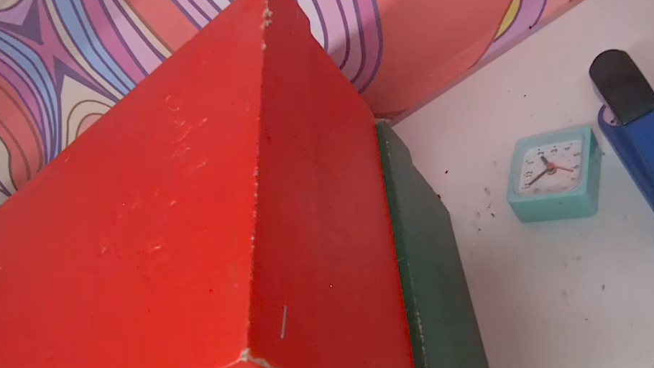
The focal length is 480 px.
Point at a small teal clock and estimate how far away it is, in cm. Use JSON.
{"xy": [553, 172], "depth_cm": 37.8}
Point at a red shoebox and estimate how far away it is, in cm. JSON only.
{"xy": [165, 346], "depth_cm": 17.0}
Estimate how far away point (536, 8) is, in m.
0.521
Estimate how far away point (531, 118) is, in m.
0.453
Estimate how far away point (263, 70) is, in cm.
23.2
